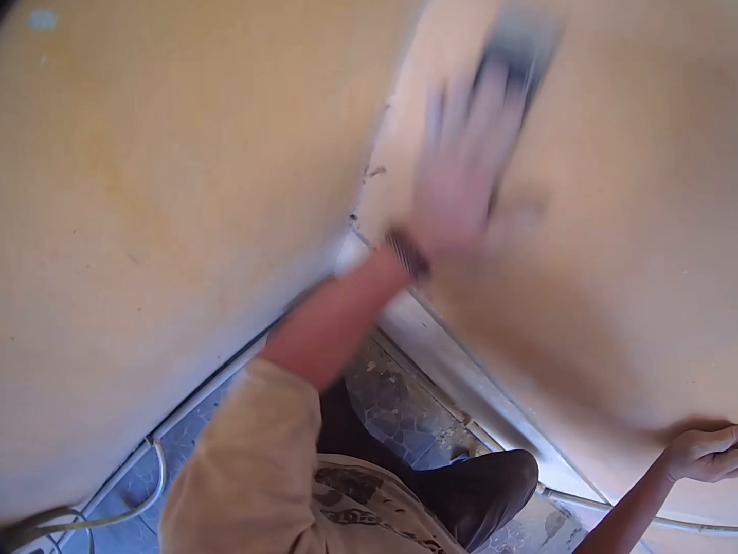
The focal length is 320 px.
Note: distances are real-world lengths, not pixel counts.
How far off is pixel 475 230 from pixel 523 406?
383 millimetres

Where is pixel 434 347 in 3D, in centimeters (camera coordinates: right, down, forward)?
(12.1, 13.0, 56.8)

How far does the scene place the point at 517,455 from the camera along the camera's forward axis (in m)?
0.518

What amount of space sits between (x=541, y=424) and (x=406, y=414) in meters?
0.339

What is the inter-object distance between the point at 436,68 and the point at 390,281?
7.41 inches

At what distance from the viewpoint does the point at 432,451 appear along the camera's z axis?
0.687 meters

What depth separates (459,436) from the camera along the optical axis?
70.1 centimetres

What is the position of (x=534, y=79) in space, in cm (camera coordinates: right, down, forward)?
(9.6, -12.2, 14.6)

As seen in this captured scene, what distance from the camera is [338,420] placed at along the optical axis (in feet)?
1.774

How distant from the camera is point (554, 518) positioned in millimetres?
644

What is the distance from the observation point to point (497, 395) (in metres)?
0.506

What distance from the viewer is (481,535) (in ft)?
1.270

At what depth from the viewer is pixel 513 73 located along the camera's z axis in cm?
14.9

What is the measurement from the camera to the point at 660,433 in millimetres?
201

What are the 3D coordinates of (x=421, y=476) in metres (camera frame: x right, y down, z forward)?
(0.078, 0.336, 0.452)
